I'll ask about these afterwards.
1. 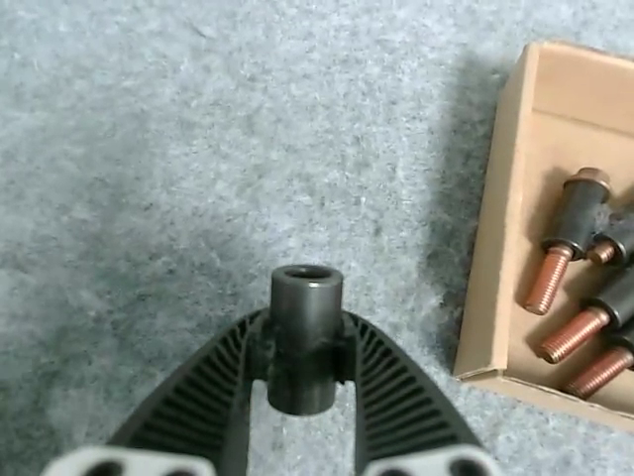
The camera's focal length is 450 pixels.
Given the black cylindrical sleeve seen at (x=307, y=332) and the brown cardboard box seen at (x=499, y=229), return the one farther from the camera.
The brown cardboard box
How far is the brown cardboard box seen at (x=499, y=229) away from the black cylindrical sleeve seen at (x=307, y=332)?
About 4.0 in
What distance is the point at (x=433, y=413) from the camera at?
About 3.5 in
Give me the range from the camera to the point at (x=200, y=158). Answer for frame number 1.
About 8.3 in
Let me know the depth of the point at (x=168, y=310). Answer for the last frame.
About 7.2 in
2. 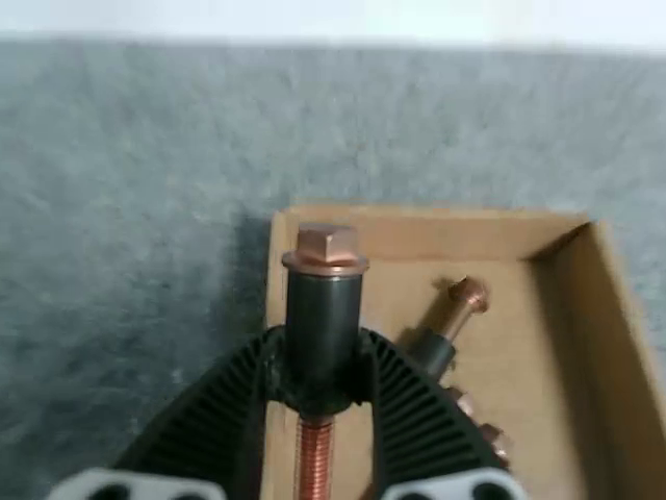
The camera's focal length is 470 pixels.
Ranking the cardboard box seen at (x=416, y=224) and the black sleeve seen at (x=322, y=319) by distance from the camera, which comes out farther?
The cardboard box
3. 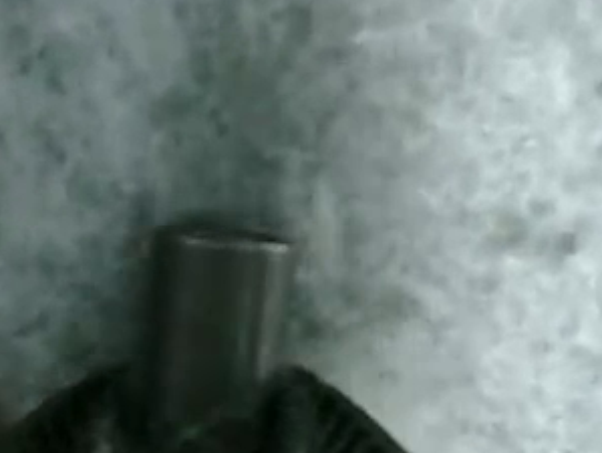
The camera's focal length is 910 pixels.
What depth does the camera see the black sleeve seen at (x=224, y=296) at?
About 4.1 in
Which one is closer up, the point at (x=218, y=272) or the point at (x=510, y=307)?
The point at (x=218, y=272)
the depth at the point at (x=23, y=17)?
About 4.8 in
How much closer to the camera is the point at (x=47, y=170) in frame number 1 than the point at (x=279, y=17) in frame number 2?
5.4 in
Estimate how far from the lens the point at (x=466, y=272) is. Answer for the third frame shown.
About 5.4 in
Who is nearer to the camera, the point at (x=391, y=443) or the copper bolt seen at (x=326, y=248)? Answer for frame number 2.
The point at (x=391, y=443)
